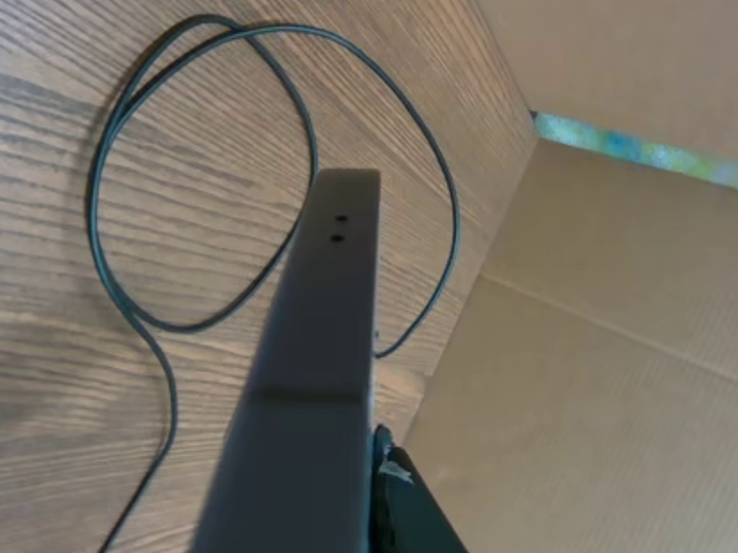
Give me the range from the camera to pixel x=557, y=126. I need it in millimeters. approximately 800 millimeters
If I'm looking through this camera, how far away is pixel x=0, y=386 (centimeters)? approximately 30.6 centimeters
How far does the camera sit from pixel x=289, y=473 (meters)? approximately 0.062 meters
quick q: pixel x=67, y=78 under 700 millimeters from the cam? yes
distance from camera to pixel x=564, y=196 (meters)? approximately 0.800 meters
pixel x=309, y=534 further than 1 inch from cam yes
